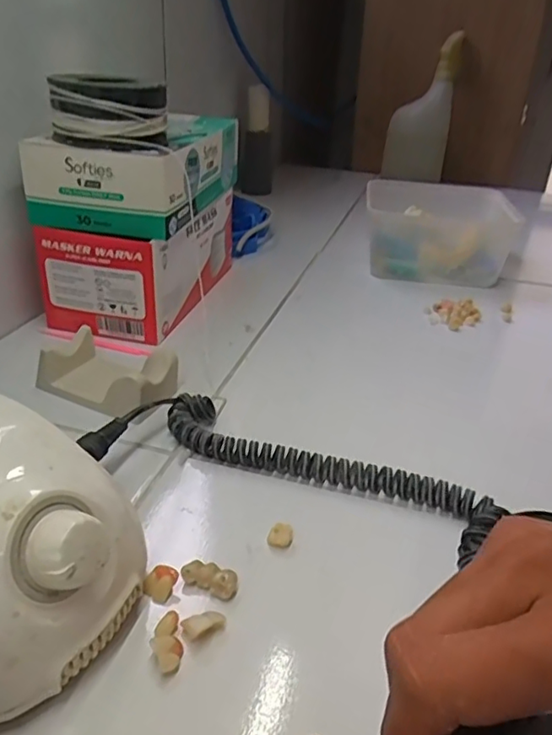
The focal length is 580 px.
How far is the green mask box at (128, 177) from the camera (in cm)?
49.8
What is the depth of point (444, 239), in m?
0.636
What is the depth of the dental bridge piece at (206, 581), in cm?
27.1
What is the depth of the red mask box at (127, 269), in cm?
53.2
